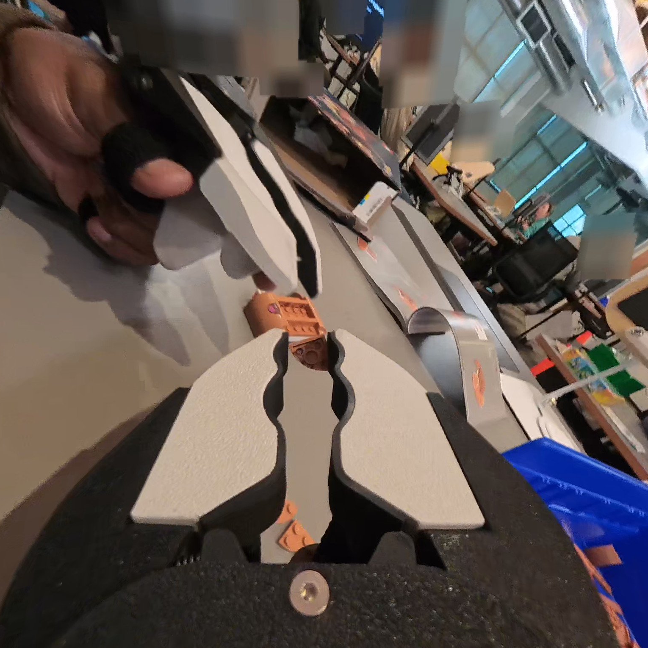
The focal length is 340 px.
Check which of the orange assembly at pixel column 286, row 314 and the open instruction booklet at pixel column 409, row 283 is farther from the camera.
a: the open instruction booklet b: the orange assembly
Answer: a: the open instruction booklet
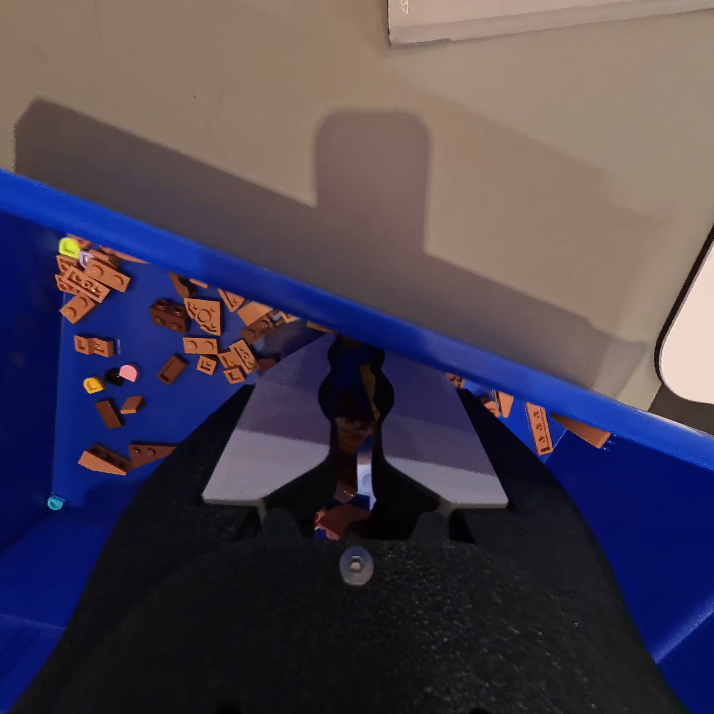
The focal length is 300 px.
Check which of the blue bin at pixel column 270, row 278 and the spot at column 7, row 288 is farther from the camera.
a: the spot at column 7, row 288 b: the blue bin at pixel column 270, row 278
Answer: a: the spot at column 7, row 288
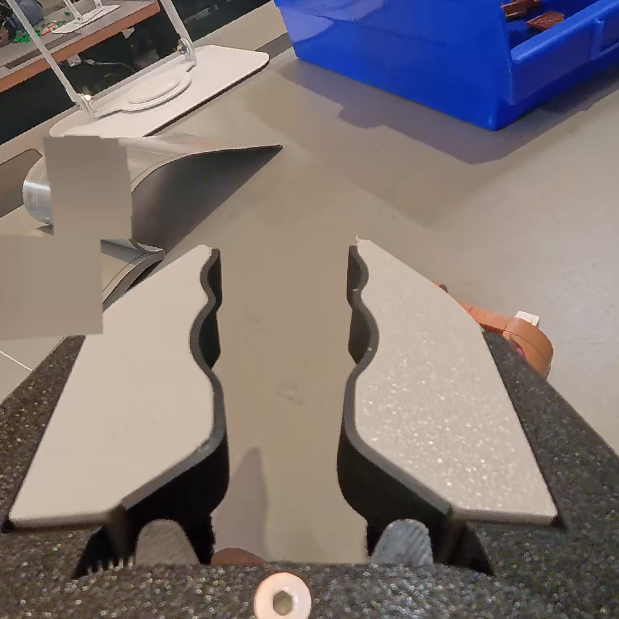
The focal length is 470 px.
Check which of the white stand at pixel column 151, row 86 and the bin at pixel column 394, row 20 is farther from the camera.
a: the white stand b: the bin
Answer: a: the white stand
